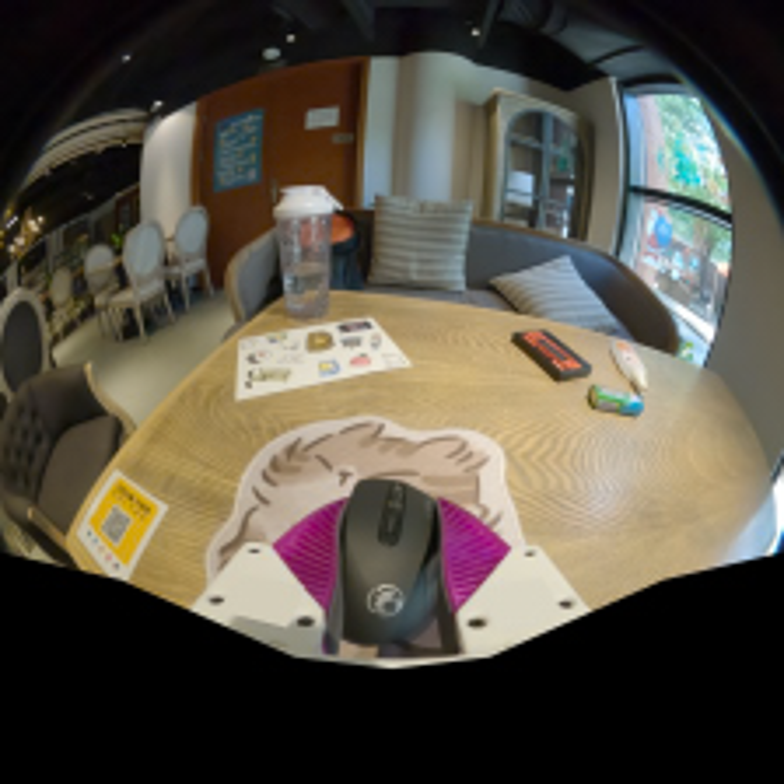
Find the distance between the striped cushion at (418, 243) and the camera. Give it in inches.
approximately 47.7 in
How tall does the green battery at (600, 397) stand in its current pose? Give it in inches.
approximately 0.9 in
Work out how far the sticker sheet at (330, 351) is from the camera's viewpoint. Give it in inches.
approximately 16.4 in
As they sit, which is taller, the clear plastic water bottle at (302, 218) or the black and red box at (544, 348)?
the clear plastic water bottle
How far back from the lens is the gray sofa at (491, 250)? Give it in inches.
approximately 49.0 in
